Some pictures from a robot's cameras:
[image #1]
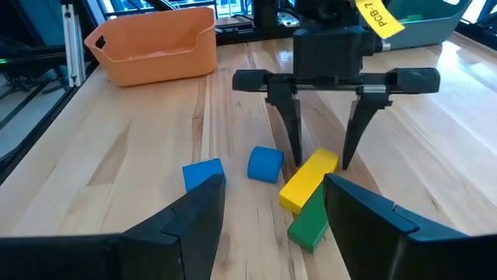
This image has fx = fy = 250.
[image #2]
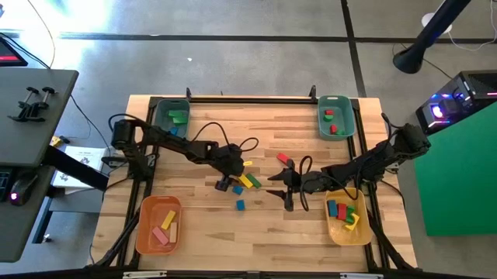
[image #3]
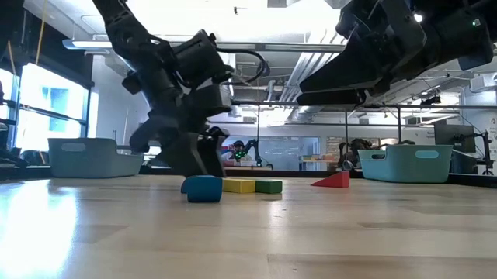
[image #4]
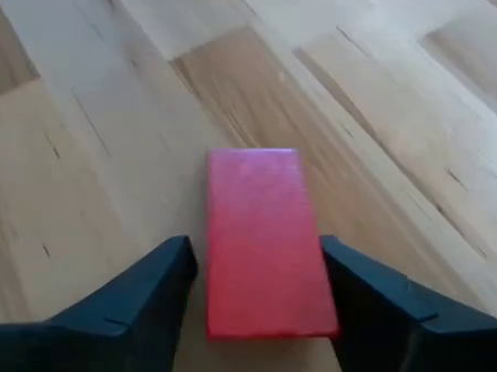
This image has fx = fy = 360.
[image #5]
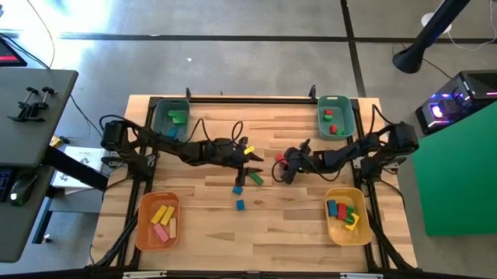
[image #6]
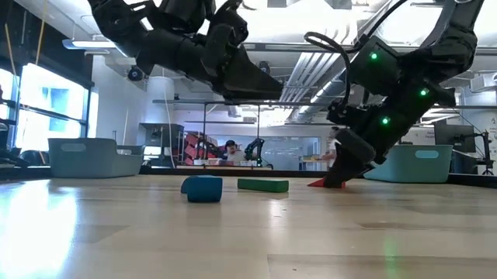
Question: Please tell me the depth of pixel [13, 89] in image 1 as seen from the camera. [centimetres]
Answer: 229.9cm

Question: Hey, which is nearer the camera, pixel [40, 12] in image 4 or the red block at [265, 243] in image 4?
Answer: the red block at [265, 243] in image 4

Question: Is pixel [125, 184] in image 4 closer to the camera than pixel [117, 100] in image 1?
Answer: yes

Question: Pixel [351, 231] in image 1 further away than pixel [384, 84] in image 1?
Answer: no

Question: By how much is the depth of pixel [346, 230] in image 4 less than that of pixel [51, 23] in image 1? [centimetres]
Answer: 207.2cm

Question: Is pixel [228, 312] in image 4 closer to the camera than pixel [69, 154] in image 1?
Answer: yes

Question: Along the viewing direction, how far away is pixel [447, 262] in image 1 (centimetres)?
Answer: 4.7cm

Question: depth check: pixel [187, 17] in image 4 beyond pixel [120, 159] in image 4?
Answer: yes

